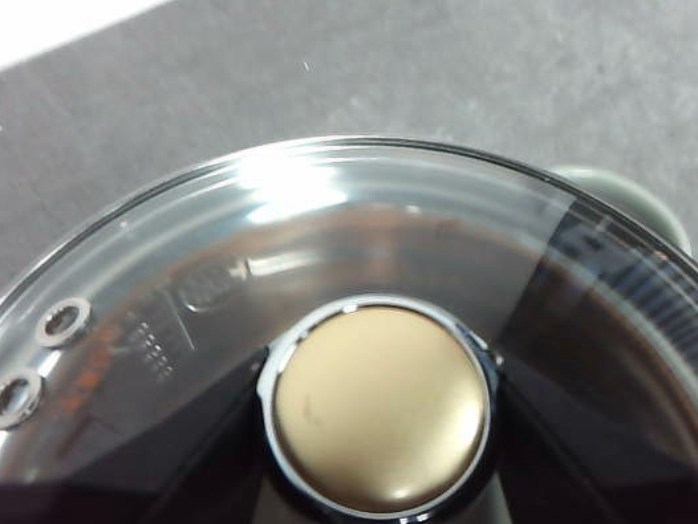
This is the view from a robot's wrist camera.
**If you measured straight from the knob near (380, 409) to the lid near (276, 210) with a ruler, what would you get? (Unit: inches)**
About 4.0 inches

**What's the distance from my viewpoint to the lid near (276, 210)? (Unit: inches)**
About 7.4 inches

**Give an estimate of the distance between the spot at pixel (251, 0) and the spot at pixel (623, 232). (Unit: inches)**
About 17.7 inches

**How far does the spot at pixel (170, 344) sit from the spot at pixel (256, 264)? (Unit: inches)**
About 1.3 inches

**Work out how far the knob near (380, 409) is from the camera's viewpoint. (Unit: inches)**
About 4.0 inches

**For this image, determine the depth of the spot at pixel (623, 232). (Unit: inches)**
About 6.6 inches

**how far away is the spot at pixel (170, 344) from the camera in this shot
(Unit: inches)**
About 6.8 inches

